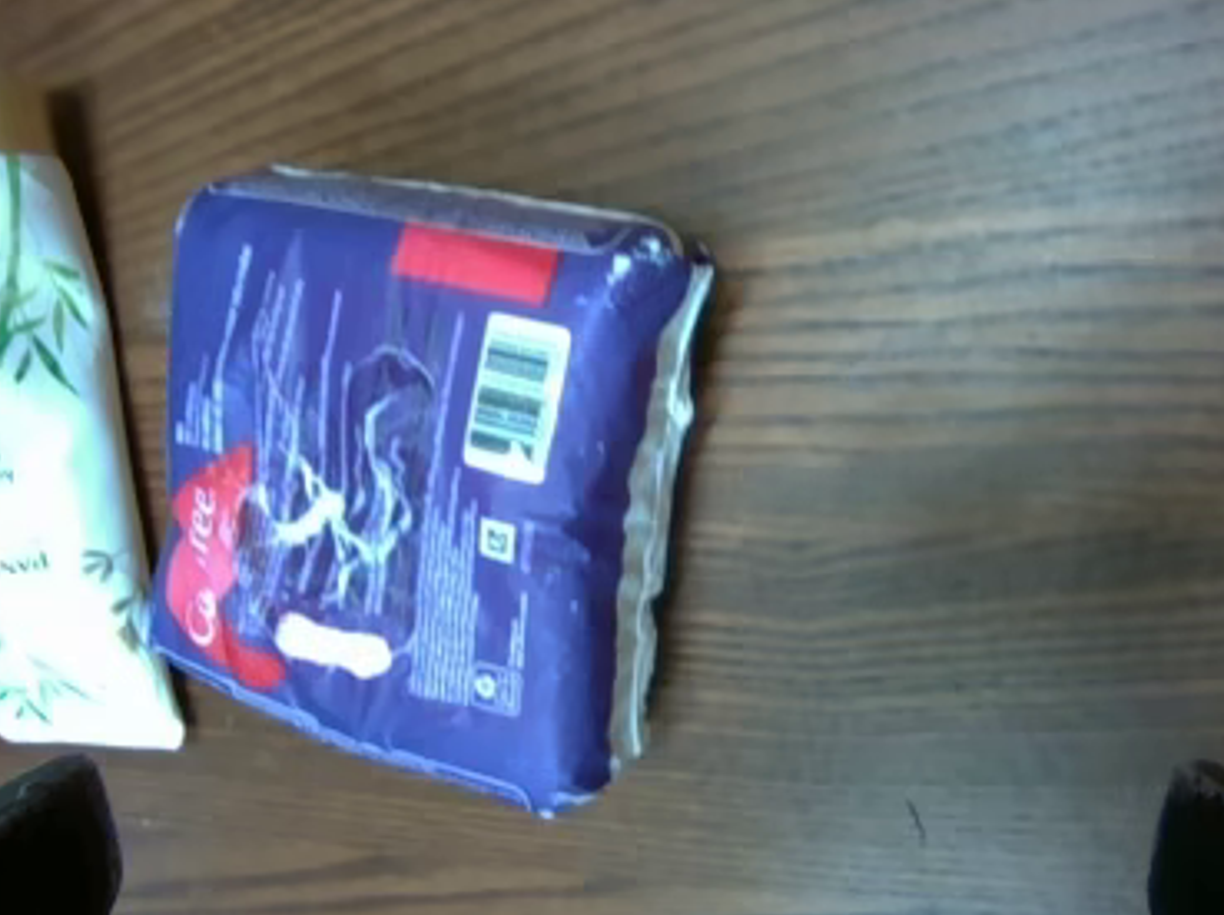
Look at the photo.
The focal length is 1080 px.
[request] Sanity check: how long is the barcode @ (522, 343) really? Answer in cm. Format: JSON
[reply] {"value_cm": 3.3}
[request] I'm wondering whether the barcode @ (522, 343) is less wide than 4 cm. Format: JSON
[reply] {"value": true}
